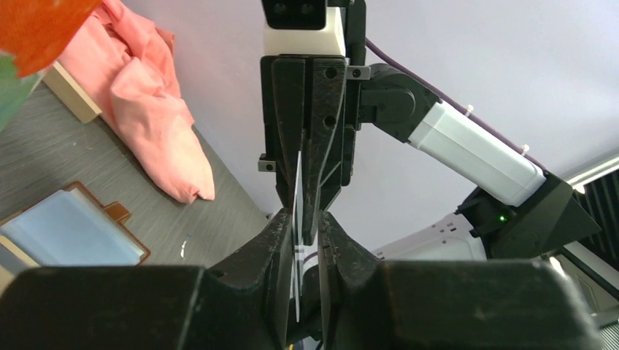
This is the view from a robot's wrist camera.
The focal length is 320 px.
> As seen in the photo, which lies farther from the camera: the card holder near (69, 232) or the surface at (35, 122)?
It's the surface at (35, 122).
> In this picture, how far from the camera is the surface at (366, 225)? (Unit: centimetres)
That's 78.5 cm.
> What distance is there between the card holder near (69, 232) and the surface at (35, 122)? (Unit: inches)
About 5.2 in.
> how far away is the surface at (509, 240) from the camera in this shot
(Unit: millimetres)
Estimated at 376 mm.
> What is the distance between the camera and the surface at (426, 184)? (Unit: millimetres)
About 734 mm from the camera.
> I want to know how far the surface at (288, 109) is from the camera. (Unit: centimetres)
Around 21.2 cm.
